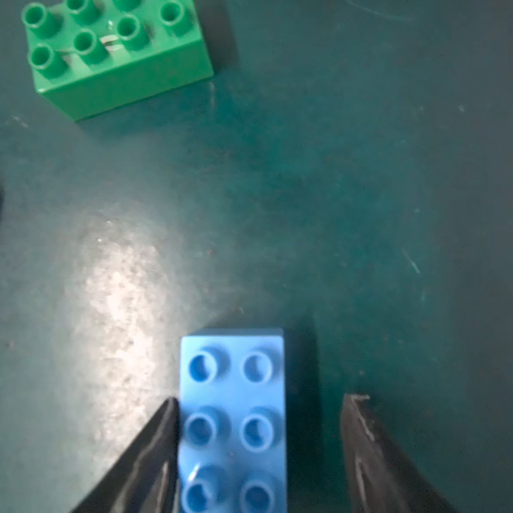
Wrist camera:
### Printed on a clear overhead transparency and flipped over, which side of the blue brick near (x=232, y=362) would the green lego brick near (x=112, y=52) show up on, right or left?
right

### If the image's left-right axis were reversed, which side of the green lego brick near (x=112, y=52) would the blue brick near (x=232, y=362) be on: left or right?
left

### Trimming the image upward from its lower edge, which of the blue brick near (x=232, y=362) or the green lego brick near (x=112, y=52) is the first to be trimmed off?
the blue brick

